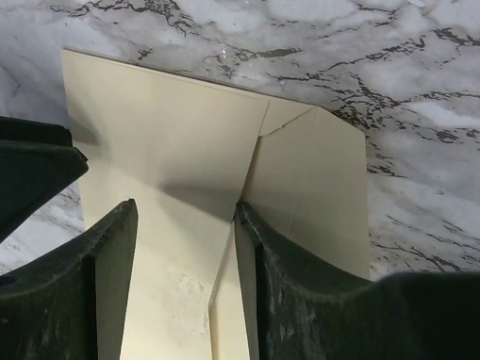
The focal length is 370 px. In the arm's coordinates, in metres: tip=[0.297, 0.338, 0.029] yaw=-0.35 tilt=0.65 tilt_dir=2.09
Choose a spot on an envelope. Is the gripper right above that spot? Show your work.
Envelope: pixel (163, 135)
Where the gripper would land: (200, 194)
Offset right in the picture ≈ -0.017 m
Offset up in the picture ≈ 0.024 m
Picture right, in the arm's axes = (cos(yaw), sin(yaw)) = (cos(-0.35), sin(-0.35)) = (0.939, -0.343)
Picture up, in the arm's axes = (-sin(yaw), cos(yaw)) = (0.343, 0.939)
Move = offset right × picture right + offset up × picture up = -0.017 × (0.939, -0.343) + 0.024 × (0.343, 0.939) = (-0.008, 0.028) m
Goal = tip + move = (0.297, 0.338) + (-0.008, 0.028) = (0.289, 0.366) m
Distance to move = √((-0.008)² + 0.028²) = 0.029 m
Lined up (within 0.02 m)? 0.029 ≥ 0.02, so no
